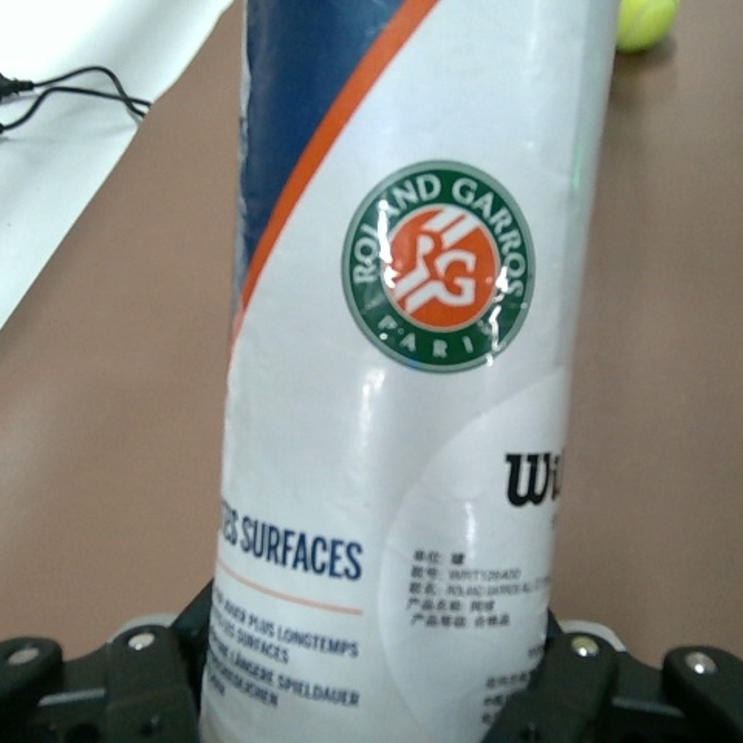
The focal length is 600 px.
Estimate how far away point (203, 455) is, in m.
0.397
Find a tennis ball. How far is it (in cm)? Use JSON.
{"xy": [632, 30], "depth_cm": 50.3}
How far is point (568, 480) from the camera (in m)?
0.350
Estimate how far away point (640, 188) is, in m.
0.464
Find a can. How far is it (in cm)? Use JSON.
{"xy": [421, 135], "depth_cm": 8.7}
